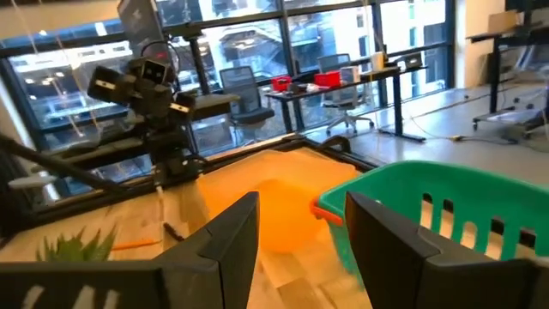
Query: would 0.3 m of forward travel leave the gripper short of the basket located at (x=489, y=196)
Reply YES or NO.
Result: NO
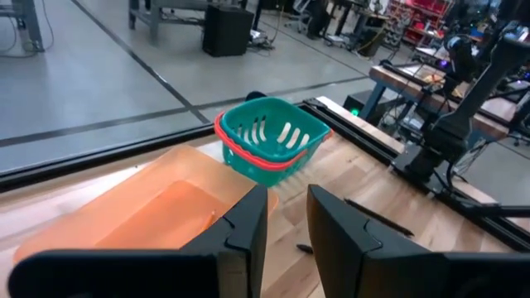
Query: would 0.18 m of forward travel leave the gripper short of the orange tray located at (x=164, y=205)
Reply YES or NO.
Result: YES
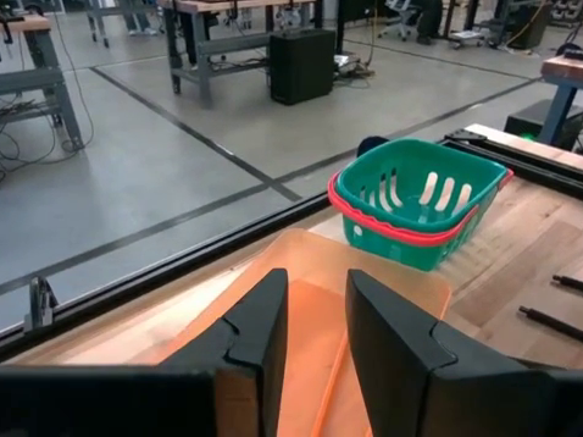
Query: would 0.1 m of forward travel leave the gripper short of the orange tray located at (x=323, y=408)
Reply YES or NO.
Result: YES
